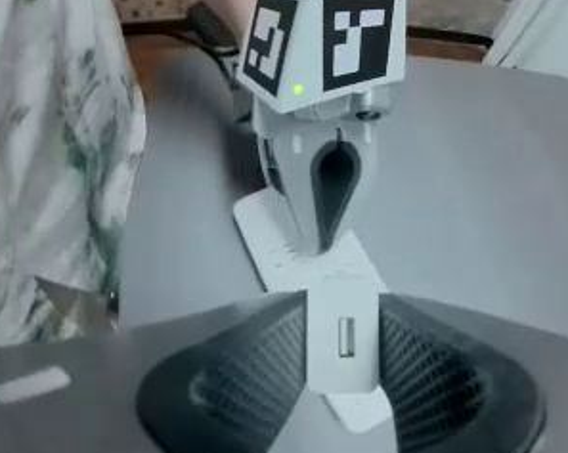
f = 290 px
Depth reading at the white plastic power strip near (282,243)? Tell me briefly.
24.5 cm, roughly.
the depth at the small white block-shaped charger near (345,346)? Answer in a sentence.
It's about 10.3 cm away.
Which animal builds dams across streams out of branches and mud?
The beaver.
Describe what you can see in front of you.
Your dark, ribbed fingers are holding a small white block with a rectangular metal-edged slot, above a flat white strip-shaped object on a grey table. Across from you, another white gripper-like device with black-and-white markers reaches down to the same white object. Pale patterned fabric hangs at the left.
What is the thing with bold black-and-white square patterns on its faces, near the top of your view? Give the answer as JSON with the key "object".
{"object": "a white gripper-like device with printed square markers"}
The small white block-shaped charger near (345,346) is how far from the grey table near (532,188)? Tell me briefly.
Roughly 35.8 cm in a straight line.
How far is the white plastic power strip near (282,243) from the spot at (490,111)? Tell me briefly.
Around 35.9 cm.
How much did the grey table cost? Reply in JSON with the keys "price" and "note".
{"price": null, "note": "The photo doesn't show what the table cost, so I can't tell."}
